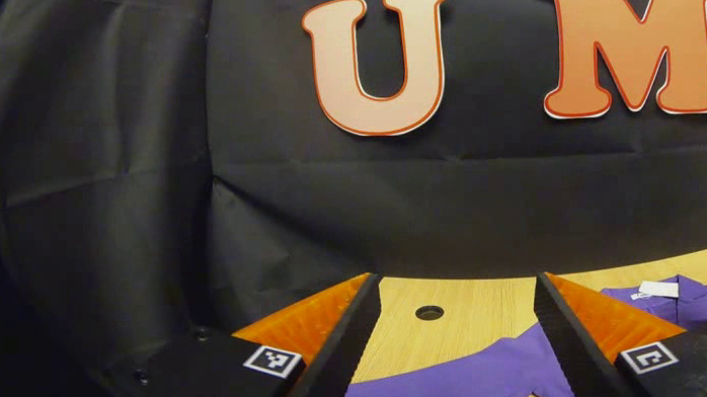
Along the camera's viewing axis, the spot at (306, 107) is 73.8 cm out.
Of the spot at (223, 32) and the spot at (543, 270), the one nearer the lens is the spot at (543, 270).
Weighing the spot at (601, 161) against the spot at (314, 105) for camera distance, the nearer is the spot at (601, 161).
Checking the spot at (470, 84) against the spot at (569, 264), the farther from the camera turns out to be the spot at (569, 264).
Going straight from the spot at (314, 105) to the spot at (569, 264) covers 72.1 cm.
